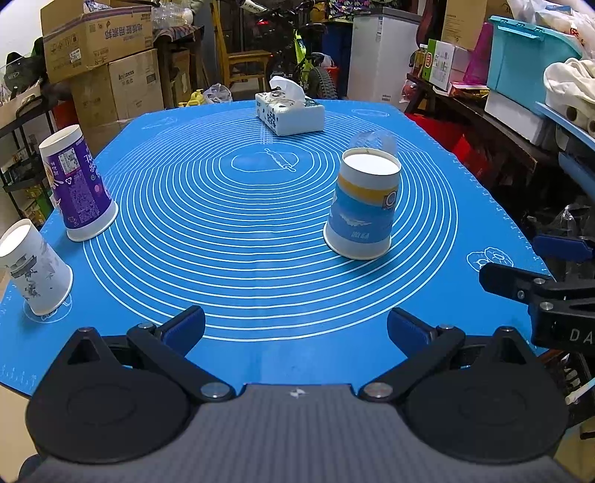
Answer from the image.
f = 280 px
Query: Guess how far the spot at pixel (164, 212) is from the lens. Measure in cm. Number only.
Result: 29.7
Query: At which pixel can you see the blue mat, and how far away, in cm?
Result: (238, 230), 27.6 centimeters
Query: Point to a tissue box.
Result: (290, 115)
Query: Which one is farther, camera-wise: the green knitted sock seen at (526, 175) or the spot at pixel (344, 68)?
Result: No green knitted sock in this image
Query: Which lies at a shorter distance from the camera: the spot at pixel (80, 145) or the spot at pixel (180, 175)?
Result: spot at pixel (80, 145)
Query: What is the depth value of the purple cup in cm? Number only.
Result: 22.6
